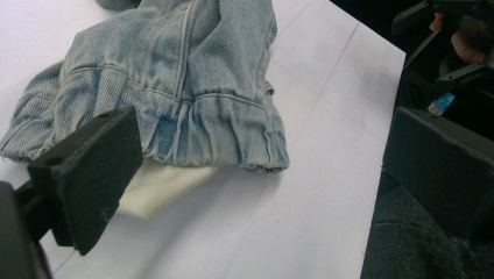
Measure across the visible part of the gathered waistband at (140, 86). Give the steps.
True size ~ 18.1 cm
Edge pixels: (27, 86), (272, 86)
Apparent size = 272 - 27 = 245 px
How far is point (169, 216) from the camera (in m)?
0.19
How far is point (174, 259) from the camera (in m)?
0.18
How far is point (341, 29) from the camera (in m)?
0.43
